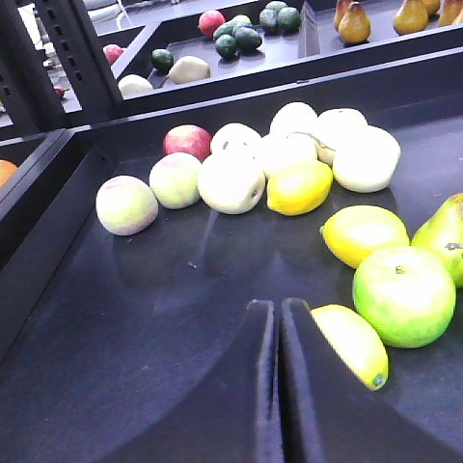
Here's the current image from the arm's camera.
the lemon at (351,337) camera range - 35 centimeters
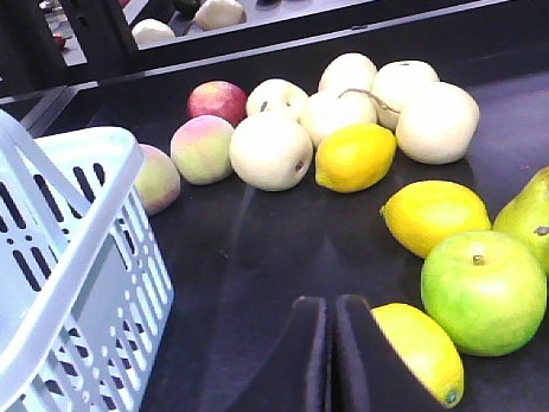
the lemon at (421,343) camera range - 35 centimeters
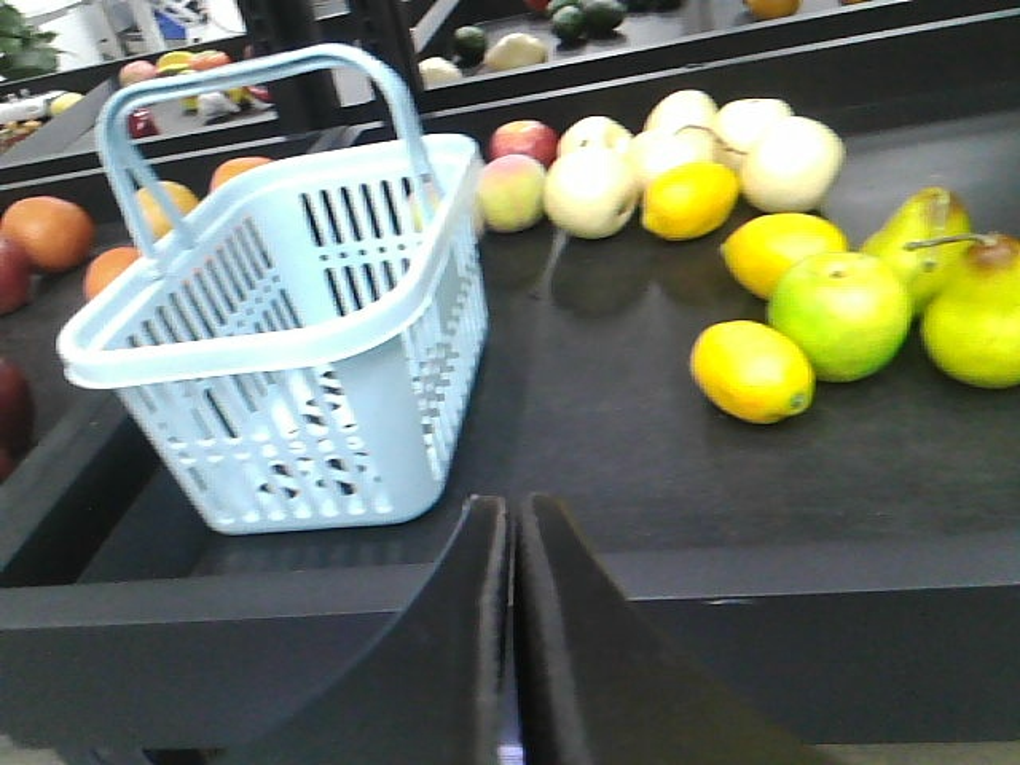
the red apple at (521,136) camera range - 83 centimeters
